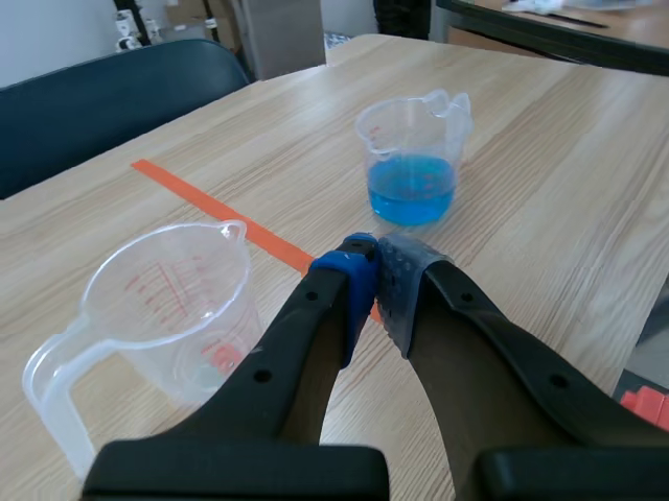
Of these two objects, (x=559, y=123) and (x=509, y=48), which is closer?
(x=559, y=123)

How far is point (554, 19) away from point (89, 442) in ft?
3.017

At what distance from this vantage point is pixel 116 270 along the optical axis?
9.72 inches

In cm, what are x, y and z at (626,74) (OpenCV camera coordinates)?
(40.3, -25.7, 56.8)

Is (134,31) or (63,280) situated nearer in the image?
(63,280)

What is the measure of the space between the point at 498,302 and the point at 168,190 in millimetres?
362

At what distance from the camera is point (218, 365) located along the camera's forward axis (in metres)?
0.241

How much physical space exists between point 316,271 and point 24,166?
2.103 ft

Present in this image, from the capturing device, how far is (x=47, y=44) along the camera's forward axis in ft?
5.270

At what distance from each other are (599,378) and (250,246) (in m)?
0.284

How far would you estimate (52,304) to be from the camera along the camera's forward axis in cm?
34.6

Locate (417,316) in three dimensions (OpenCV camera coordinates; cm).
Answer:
(1.9, 1.4, 9.9)

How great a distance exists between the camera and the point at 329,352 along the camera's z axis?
86 mm

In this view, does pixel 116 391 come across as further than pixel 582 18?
No

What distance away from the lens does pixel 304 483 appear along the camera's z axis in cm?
4.1

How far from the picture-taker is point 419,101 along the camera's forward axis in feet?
1.187

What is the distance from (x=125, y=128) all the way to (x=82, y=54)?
1463 millimetres

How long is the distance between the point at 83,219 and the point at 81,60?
5.571ft

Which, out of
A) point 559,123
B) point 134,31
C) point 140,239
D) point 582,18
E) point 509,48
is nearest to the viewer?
point 140,239

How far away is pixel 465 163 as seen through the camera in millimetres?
442

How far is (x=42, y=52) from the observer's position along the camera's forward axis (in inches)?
63.11

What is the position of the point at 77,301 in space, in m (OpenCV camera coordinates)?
(-0.221, 0.037, 0.346)

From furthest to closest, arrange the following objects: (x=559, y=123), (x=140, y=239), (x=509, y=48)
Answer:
(x=509, y=48)
(x=559, y=123)
(x=140, y=239)
